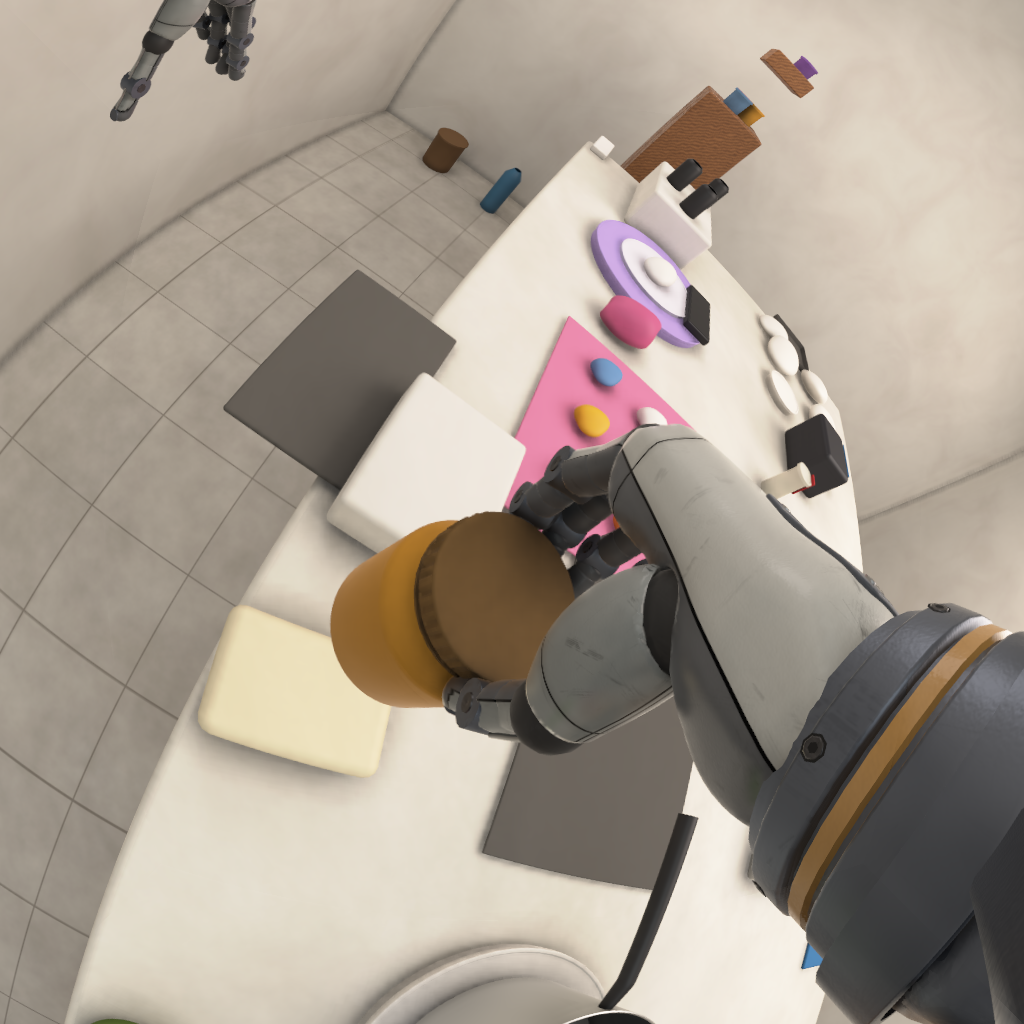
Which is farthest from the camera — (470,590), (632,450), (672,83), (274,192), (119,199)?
(672,83)

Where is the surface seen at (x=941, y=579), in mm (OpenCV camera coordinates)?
(2710, 426, 2480)

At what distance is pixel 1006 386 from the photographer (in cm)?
202.8

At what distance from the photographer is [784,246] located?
2.097 m

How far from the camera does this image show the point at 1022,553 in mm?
2020

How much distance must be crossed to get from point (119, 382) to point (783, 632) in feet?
4.870

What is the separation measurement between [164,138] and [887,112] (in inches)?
106.56

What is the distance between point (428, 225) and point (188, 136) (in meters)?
1.094

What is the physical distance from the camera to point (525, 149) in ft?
6.998

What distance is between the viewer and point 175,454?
1.099 metres

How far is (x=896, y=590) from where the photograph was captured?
2749 mm

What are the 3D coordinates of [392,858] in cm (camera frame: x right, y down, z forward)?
(-12.0, 34.7, 43.2)

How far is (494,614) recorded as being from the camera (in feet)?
0.574

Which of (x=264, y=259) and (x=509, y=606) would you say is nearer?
(x=509, y=606)

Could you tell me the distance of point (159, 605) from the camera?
0.972 m

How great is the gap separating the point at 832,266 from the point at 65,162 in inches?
117.62

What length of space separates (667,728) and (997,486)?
342.3cm

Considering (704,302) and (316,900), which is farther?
(704,302)

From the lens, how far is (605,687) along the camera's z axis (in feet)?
0.326

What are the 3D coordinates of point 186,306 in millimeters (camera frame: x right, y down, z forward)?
(-942, -595, 1220)

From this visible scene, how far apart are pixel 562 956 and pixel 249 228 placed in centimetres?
200.7

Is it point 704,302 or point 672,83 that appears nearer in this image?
point 704,302

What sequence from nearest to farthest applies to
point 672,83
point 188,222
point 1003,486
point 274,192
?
point 188,222, point 274,192, point 672,83, point 1003,486
